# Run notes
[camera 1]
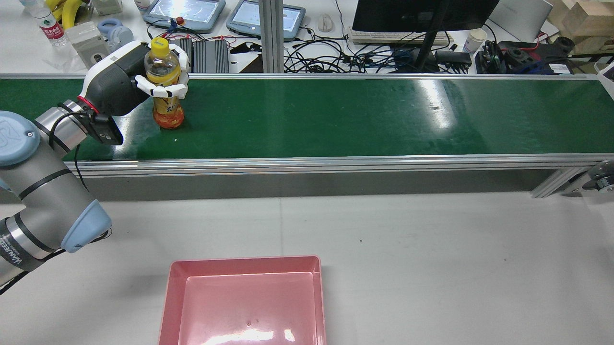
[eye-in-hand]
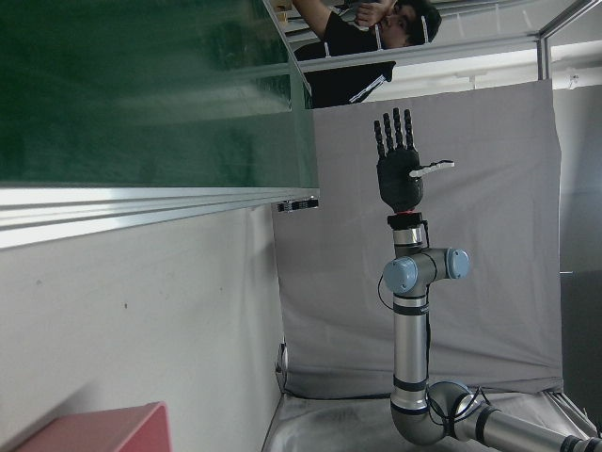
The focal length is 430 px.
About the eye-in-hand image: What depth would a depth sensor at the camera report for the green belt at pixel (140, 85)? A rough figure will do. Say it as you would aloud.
Two hundred fifteen millimetres
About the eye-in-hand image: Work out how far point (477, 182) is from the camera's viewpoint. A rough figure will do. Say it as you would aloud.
One thousand four hundred millimetres
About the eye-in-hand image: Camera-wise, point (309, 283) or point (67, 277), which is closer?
Point (67, 277)
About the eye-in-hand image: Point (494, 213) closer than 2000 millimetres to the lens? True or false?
True
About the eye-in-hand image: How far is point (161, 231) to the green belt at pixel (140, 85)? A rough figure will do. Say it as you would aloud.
Four hundred eighty millimetres
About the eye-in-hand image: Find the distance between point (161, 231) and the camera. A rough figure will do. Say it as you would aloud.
Six hundred sixty-nine millimetres
